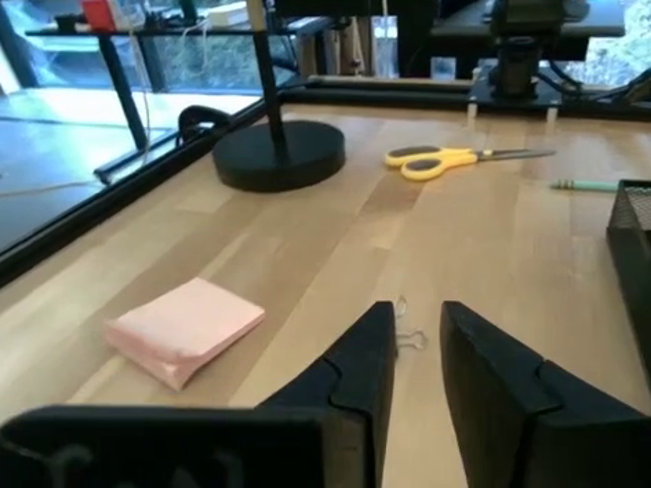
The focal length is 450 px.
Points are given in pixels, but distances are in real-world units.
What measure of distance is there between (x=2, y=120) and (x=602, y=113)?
459.9 centimetres

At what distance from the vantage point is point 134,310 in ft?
1.080

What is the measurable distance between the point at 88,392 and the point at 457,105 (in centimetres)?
57.5

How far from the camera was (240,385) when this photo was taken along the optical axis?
279 mm

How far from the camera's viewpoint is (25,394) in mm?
294

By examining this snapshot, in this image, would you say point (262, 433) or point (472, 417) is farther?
point (472, 417)

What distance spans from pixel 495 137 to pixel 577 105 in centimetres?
13.4

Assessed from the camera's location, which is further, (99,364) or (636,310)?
(99,364)

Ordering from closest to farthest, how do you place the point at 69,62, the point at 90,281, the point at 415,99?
the point at 90,281, the point at 415,99, the point at 69,62

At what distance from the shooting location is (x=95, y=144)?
334.1cm

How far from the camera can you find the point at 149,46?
349.5cm

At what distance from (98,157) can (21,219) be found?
0.777 metres

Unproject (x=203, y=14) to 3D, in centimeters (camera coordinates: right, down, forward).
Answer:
(-57.1, -108.6, 217.2)

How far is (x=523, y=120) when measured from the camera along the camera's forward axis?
596 mm

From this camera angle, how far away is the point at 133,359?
300 mm

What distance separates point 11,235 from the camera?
234.8cm

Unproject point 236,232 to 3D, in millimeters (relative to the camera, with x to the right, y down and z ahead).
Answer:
(-82, -11, 429)
